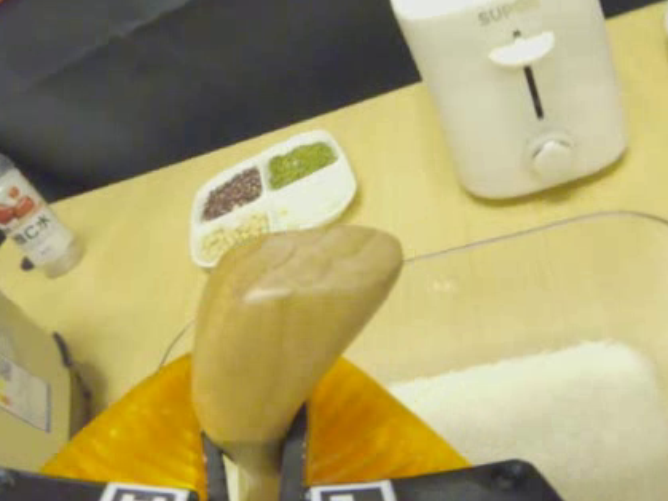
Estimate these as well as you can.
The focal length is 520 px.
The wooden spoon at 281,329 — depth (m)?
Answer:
0.090 m
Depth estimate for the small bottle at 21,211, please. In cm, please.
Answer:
46.4 cm
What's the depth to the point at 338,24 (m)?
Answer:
0.565 m
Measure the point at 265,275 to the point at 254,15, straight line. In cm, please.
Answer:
58.0 cm
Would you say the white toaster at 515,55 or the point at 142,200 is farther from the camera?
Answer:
The point at 142,200
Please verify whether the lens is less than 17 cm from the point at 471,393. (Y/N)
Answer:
N
